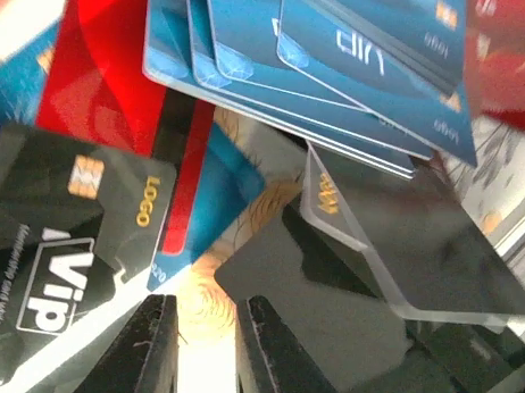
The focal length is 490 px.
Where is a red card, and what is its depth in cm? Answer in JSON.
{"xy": [106, 106], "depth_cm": 15.0}
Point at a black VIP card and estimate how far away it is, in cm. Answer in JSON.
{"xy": [75, 202], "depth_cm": 14.7}
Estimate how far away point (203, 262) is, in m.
0.160
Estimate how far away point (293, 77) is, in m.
0.137
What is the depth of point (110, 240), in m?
0.150
